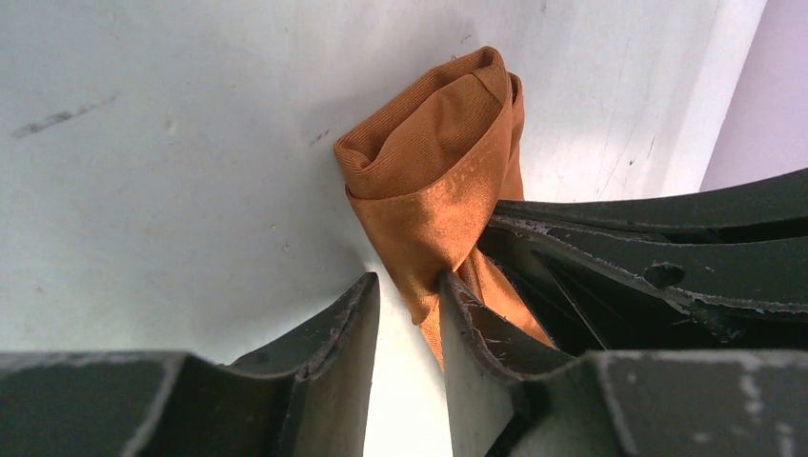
<question>How big is the gap between the gripper tips and the rust-orange cloth napkin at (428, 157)? [centimetres]</question>
<answer>Around 4.8 centimeters.</answer>
